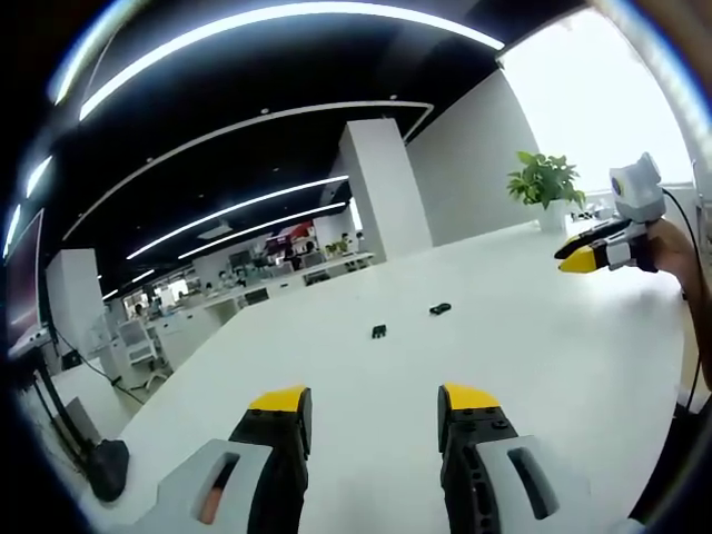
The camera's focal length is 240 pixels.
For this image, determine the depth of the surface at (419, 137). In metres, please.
2.998m
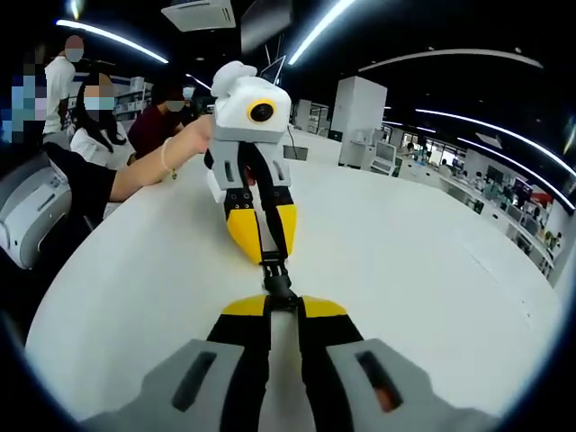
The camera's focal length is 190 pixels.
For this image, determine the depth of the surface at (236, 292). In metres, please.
0.130m
